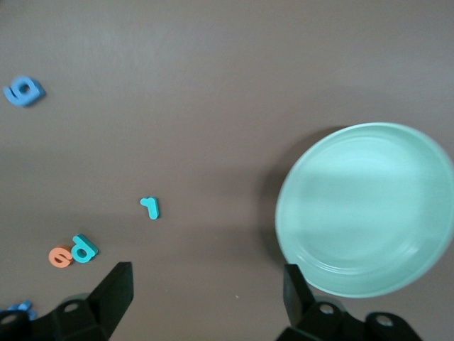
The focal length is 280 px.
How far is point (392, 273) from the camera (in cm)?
31.9
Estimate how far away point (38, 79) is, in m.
0.29
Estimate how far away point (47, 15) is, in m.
0.27
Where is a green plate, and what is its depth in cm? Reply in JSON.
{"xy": [364, 209], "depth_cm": 31.5}
